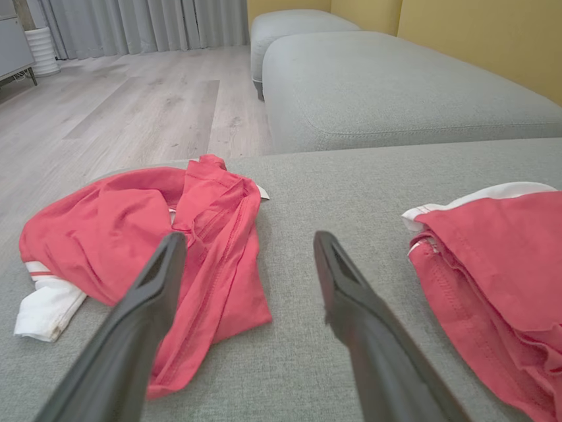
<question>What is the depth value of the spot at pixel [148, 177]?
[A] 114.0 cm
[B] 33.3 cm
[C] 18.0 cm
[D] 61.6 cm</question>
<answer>B</answer>
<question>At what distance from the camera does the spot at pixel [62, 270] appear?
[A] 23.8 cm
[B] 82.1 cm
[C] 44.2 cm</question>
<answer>A</answer>
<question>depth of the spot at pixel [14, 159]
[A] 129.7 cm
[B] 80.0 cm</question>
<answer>A</answer>
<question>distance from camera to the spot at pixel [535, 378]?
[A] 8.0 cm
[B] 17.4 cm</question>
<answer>B</answer>
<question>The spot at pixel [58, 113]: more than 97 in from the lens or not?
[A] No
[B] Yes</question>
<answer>A</answer>
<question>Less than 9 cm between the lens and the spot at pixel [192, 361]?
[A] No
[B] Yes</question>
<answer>A</answer>
